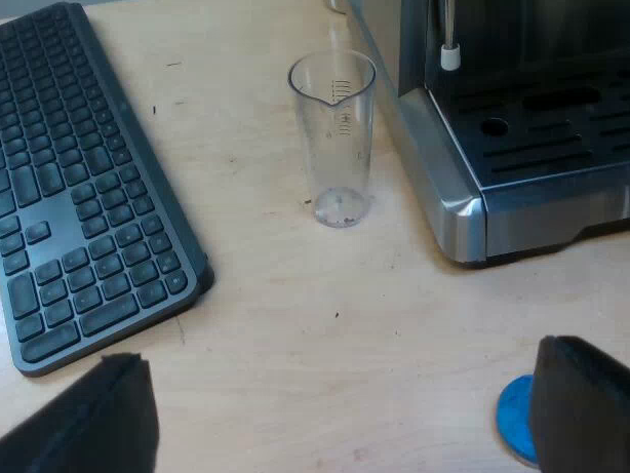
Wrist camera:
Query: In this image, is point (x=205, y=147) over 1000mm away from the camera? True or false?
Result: false
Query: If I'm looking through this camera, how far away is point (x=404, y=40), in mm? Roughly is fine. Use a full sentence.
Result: The distance between the lens and point (x=404, y=40) is 430mm.
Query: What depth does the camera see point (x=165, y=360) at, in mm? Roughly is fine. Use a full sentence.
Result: The camera sees point (x=165, y=360) at a depth of 384mm.
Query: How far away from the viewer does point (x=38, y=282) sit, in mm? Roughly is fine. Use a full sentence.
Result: From the lens, point (x=38, y=282) is about 418mm away.
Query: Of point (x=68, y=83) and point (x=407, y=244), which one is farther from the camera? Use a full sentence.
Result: Depth comparison of point (x=407, y=244) and point (x=68, y=83): the farther is point (x=68, y=83).
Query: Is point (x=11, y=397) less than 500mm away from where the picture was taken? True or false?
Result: true
